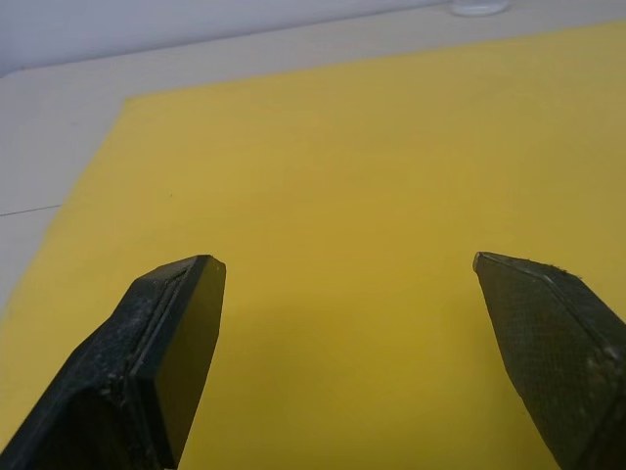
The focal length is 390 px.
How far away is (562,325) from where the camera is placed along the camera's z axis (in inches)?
2.58

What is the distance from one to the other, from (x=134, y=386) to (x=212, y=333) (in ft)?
0.092

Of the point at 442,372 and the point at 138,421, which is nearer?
the point at 138,421

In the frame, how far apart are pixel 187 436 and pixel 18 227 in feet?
0.680

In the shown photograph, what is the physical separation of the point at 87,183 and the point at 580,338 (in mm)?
235

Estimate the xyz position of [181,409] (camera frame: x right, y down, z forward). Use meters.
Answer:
(-0.023, 0.030, 0.066)

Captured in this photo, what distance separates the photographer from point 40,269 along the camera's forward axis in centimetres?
16.6

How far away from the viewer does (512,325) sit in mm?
81

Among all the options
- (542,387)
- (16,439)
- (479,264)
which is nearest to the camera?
(16,439)

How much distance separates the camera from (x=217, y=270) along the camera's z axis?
0.090m

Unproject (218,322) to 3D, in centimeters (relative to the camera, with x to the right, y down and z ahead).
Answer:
(-2.1, 1.9, 8.6)

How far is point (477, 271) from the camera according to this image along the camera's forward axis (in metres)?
0.094

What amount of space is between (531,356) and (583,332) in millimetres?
15

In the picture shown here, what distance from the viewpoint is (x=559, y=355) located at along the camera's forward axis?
6.6 centimetres

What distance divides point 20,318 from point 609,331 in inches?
7.01

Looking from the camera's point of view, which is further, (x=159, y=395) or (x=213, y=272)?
(x=213, y=272)

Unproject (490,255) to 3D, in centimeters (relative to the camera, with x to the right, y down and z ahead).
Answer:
(4.2, 0.5, 9.3)

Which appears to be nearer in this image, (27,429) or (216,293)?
(27,429)

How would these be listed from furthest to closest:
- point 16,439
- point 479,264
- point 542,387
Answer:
point 479,264
point 542,387
point 16,439

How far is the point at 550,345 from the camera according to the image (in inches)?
2.70

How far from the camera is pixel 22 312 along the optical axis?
0.479 feet

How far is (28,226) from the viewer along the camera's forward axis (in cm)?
21.4
